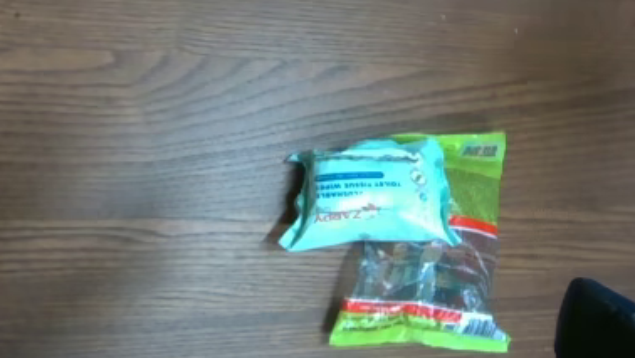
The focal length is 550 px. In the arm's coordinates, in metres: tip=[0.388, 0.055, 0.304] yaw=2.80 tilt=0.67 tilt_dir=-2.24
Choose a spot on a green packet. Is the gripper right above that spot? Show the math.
Green packet: at (417, 301)
Where the gripper would land: (151, 233)
Offset right in the image ≈ 0.195 m
Offset up in the image ≈ -0.048 m
Image right, in the arm's axes = (cos(yaw), sin(yaw)) = (cos(2.80), sin(2.80)) = (-0.942, 0.335)
Image up, in the arm's axes = (-sin(yaw), cos(yaw)) = (-0.335, -0.942)
Move = offset right × image right + offset up × image up = 0.195 × (-0.942, 0.335) + (-0.048) × (-0.335, -0.942) = (-0.168, 0.111) m
New position = tip + move = (0.388, 0.055) + (-0.168, 0.111) = (0.220, 0.166) m
Length of the move = √((-0.168)² + 0.111²) = 0.201 m
Lined up (within 0.02 m)? 0.201 ≥ 0.02, so no
